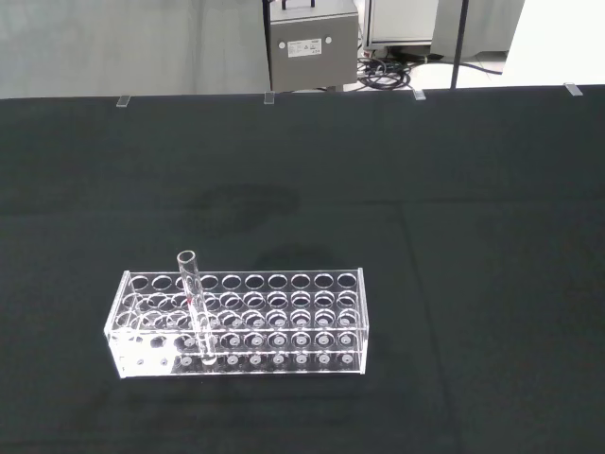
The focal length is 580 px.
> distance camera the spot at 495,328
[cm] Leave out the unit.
63.8
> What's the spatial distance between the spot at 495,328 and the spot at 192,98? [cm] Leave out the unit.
67.3
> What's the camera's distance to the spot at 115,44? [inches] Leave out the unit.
57.3
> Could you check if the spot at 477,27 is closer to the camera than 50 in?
No
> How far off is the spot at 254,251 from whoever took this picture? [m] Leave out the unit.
0.736
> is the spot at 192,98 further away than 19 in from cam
Yes
